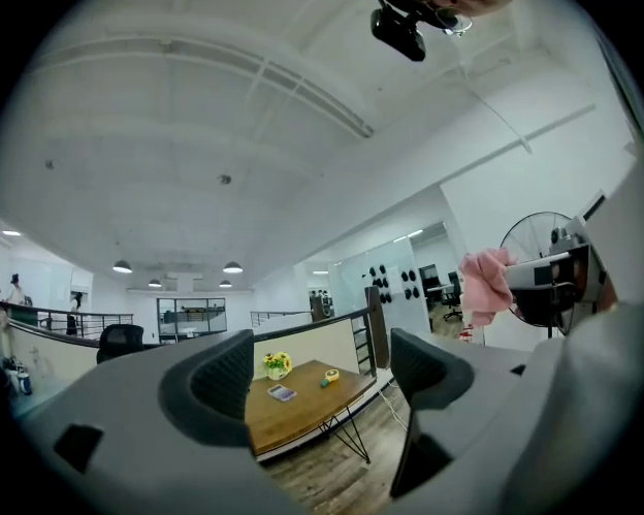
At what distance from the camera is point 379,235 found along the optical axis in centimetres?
392.3

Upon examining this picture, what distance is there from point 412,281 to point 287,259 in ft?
9.84

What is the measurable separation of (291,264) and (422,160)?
130.34 inches

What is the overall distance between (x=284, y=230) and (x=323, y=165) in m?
1.86

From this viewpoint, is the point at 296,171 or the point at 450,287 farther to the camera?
the point at 450,287

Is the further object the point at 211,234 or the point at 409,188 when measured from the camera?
the point at 211,234

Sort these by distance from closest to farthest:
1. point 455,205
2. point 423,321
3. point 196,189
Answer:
point 455,205 < point 196,189 < point 423,321

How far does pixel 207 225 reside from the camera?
11.393ft

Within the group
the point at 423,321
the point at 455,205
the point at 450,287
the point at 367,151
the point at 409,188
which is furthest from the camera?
the point at 450,287

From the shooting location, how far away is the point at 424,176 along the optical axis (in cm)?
145.7

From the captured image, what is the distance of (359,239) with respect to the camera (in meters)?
4.36

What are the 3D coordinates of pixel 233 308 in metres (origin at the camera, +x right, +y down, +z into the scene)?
(-3.590, 2.071, 5.725)

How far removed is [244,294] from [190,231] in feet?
11.29

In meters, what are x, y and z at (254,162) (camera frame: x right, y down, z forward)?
(-1.197, -1.671, 2.368)

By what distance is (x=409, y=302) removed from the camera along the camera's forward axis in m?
3.30

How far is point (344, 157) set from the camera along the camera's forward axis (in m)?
2.42

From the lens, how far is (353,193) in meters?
2.26

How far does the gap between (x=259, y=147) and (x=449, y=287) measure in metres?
5.33

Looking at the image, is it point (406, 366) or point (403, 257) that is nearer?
point (406, 366)

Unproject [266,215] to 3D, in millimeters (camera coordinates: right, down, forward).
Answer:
(-1436, -1098, 3847)

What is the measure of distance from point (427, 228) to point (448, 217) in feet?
1.82

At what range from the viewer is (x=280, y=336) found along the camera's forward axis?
1080 mm

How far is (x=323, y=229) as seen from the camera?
9.022ft
